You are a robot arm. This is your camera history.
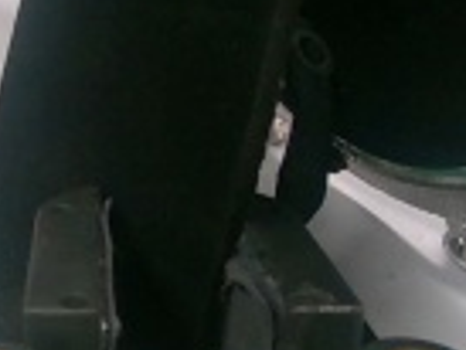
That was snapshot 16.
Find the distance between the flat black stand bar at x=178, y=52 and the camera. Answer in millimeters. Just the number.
92
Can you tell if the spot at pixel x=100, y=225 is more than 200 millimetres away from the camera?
no
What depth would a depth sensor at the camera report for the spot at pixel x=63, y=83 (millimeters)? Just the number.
116
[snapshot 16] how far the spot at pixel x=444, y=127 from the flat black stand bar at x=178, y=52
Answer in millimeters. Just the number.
48
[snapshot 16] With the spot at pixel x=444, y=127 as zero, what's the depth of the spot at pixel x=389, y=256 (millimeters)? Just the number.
41
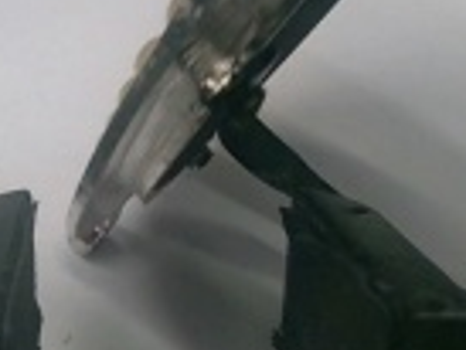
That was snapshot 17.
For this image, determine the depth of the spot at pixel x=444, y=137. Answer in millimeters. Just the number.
208
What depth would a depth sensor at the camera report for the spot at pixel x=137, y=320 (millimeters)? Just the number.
158
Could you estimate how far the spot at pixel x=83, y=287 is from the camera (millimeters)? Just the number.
162
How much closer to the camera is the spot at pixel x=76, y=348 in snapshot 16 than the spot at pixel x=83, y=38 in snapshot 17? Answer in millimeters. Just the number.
148
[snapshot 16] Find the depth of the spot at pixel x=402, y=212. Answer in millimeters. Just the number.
168
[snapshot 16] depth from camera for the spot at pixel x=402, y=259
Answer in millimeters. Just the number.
159
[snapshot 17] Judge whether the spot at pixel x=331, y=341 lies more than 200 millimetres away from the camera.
no
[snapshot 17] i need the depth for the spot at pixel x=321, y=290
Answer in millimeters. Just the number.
91
